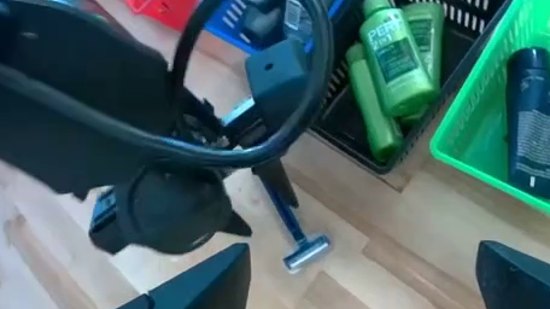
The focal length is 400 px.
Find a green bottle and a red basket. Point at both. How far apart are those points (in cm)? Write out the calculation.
Green bottle: pixel (408, 91), depth ≈ 27.1 cm
Red basket: pixel (162, 0), depth ≈ 38.9 cm
Gap in the image plane ≈ 25.4 cm
Depth gap = 38.9 − 27.1 = 11.8 cm
Total distance = √(gap in the image plane² + depth gap²) = √(25.4² + 11.8²) = 28.0 cm
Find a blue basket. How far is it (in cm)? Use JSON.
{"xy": [223, 23], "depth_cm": 35.5}
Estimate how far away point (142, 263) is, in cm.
38.8
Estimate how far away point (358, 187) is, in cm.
32.9
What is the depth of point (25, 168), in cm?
13.5
